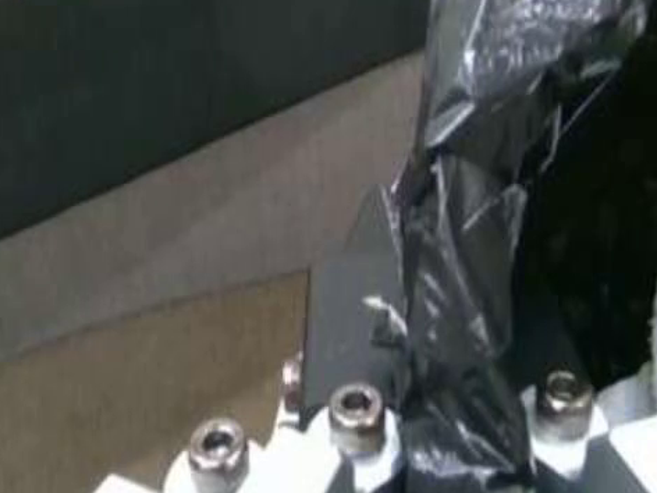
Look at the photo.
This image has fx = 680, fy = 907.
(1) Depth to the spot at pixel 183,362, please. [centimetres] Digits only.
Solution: 55.2
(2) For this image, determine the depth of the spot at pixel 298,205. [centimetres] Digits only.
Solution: 53.3
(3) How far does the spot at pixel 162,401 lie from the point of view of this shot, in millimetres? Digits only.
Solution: 532
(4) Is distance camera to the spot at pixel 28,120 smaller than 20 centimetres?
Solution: No
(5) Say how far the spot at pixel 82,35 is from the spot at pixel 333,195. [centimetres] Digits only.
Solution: 23.8
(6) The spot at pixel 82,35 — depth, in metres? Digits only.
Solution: 0.341
